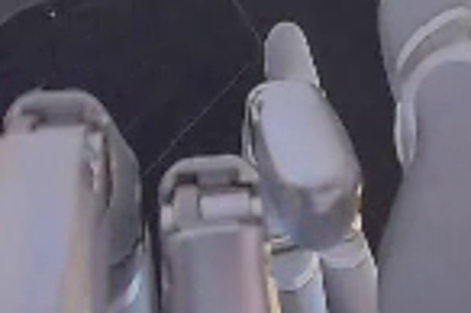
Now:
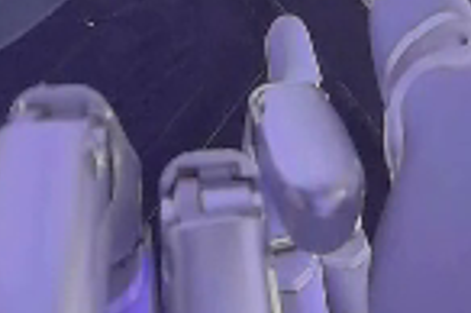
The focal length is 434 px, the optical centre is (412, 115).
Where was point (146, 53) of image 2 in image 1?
[107, 59]
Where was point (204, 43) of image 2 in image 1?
[167, 56]
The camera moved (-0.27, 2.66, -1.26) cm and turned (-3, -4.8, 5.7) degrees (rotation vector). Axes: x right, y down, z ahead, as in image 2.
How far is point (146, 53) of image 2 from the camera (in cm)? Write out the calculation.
Same point in image 1: (107, 59)
Lens distortion: too large to triangulate
Estimated depth ≈ 67.0 cm
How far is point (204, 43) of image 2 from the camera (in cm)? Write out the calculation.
Same point in image 1: (167, 56)
Lens distortion: too large to triangulate
Estimated depth ≈ 75.8 cm
